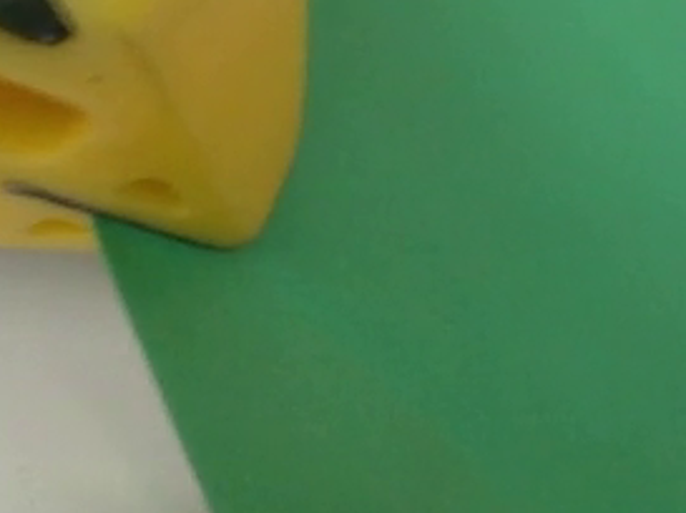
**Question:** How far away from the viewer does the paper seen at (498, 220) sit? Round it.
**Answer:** about 5 inches

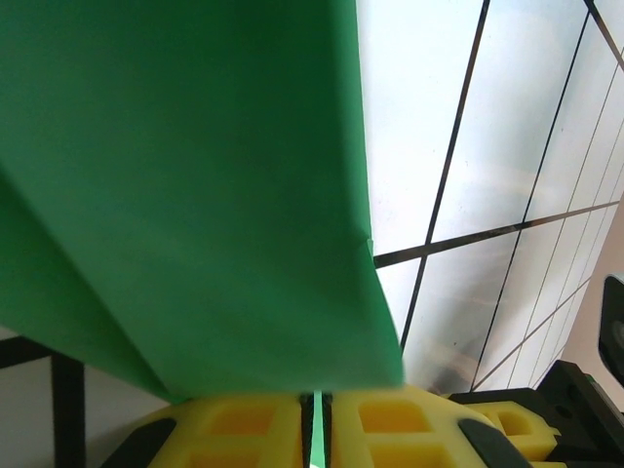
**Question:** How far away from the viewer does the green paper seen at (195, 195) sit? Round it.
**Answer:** about 2 inches

